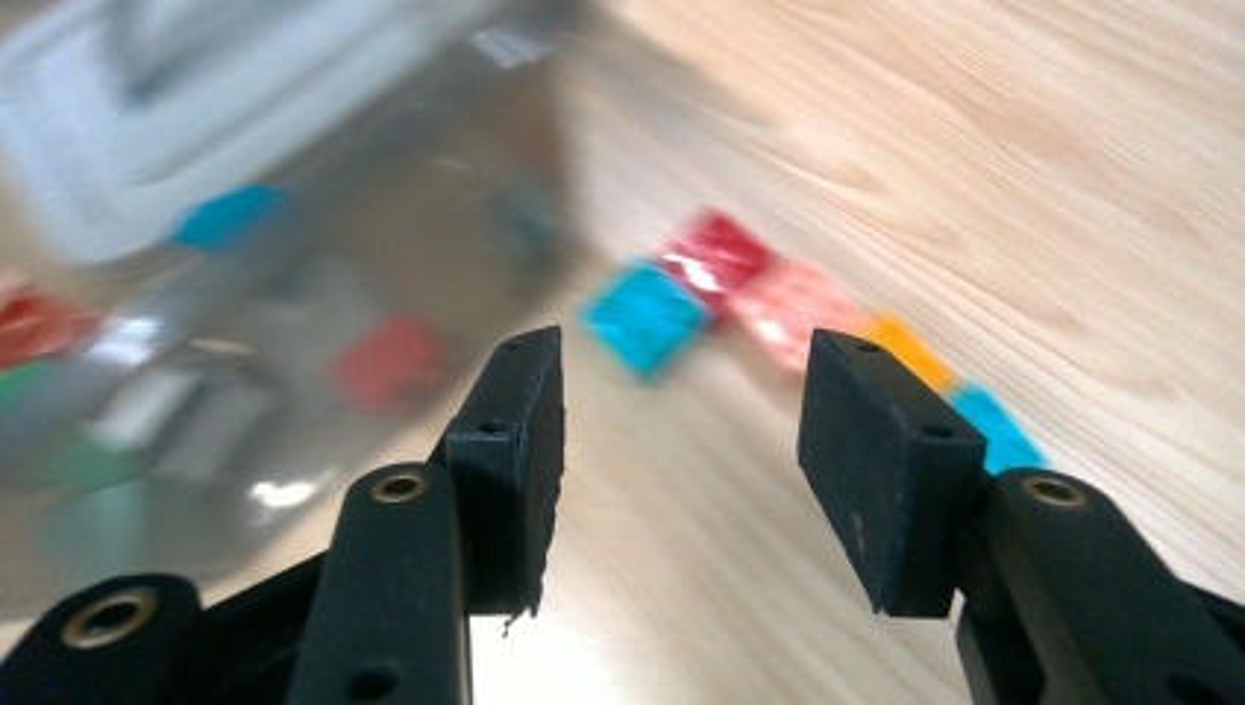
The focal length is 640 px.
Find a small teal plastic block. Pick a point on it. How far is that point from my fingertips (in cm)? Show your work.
Where the fingertips would meet: at (671, 388), depth ≈ 11.2 cm
Small teal plastic block: at (647, 315), depth ≈ 21.8 cm
Forward = object depth - fingertip depth = 21.8 - 11.2 = 10.6 cm
Right of the fingertips ≈ 0.0 cm
Down from the fingertips ≈ -1.9 cm
Total distance = sqrt(forward^2 + right^2 + down^2) = sqrt(10.6^2 + 0.0^2 + (-1.9)^2) = 10.8 cm
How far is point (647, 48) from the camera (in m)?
0.286
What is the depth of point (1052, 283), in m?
0.228
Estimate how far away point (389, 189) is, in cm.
26.9
